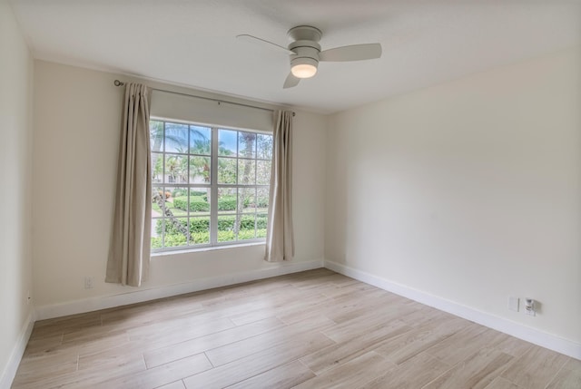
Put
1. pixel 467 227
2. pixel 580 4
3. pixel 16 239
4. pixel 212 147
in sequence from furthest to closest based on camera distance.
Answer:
pixel 212 147 → pixel 467 227 → pixel 16 239 → pixel 580 4

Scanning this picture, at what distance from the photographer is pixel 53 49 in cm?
252

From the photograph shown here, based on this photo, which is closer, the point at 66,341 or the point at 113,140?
the point at 66,341

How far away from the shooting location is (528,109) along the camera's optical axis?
2.53 m

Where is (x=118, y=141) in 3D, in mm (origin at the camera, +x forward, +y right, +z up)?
(3066, -1829, 560)

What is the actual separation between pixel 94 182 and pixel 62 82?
1.00m

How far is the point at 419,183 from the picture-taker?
338cm

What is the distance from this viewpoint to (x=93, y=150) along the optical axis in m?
2.96

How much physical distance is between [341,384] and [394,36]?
2.54 m

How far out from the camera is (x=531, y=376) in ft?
6.77

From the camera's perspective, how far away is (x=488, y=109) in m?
2.77

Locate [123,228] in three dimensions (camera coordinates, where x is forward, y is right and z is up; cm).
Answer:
(299, -173, -36)

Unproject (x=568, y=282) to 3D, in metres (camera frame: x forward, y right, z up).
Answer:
(2.33, 2.24, -0.71)

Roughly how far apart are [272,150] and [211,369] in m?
2.74

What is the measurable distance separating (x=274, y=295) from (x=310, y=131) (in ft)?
8.11

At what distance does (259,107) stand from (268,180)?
105cm

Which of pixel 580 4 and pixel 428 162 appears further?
pixel 428 162

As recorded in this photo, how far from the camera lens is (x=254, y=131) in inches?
158

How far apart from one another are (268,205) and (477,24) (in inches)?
119

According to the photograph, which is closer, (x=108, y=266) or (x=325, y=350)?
(x=325, y=350)

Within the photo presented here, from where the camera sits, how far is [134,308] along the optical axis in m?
3.05

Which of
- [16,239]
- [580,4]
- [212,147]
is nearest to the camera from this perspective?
[580,4]

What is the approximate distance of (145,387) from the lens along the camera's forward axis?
1867mm
